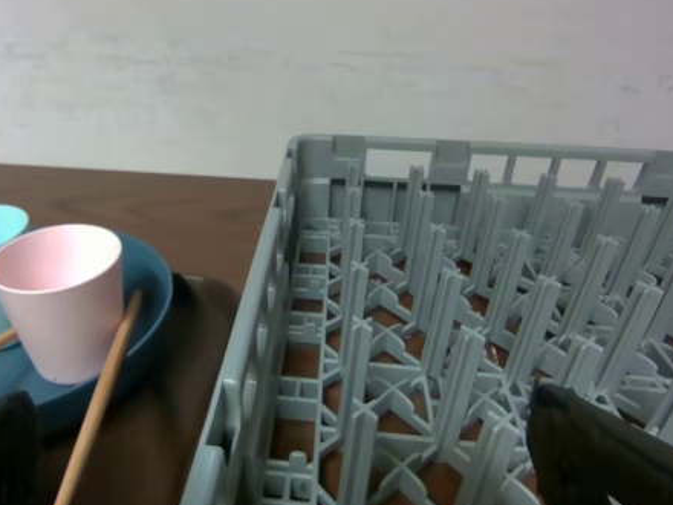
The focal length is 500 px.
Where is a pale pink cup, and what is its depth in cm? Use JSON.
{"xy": [54, 270], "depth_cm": 32.7}
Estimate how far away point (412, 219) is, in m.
0.448
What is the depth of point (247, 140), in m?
0.607
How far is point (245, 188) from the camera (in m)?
0.604
